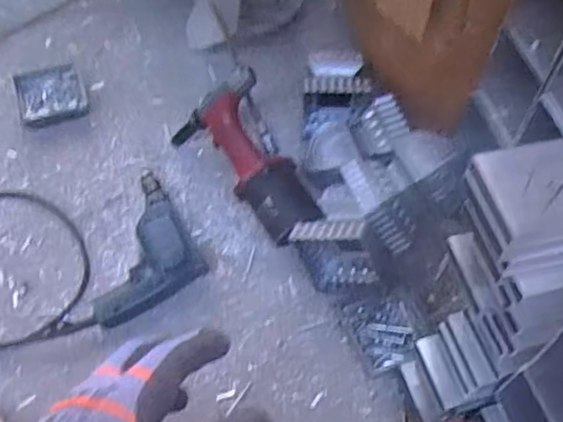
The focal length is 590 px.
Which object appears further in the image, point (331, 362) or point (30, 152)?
point (30, 152)

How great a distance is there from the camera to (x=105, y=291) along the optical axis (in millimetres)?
806

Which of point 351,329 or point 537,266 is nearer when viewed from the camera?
point 537,266

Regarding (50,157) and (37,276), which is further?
(50,157)

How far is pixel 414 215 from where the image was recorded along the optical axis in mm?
767

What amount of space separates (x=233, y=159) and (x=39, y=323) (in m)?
0.342

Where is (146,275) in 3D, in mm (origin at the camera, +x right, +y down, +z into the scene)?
(-178, 85, 776)

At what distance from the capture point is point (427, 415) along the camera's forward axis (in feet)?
2.195

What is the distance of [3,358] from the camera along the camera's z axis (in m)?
0.752

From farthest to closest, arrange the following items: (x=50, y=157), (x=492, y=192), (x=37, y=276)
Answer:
(x=50, y=157), (x=37, y=276), (x=492, y=192)

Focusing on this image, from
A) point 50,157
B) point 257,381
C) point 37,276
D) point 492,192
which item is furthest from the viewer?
point 50,157

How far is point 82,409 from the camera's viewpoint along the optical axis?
0.830ft

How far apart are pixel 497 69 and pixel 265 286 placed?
40.7cm

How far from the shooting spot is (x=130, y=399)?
0.849ft

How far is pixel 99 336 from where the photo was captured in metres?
0.752

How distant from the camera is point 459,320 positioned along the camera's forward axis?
0.637m

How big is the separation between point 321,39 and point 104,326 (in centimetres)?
62.1

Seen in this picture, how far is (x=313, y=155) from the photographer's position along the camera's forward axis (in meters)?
0.846

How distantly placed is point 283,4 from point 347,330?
602 mm

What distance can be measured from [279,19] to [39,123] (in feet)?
1.461

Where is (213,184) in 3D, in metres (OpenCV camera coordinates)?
(-0.104, -0.041, 0.902)

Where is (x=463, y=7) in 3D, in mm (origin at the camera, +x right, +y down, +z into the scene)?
(222, -249, 713)

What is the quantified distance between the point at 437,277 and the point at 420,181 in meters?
0.142
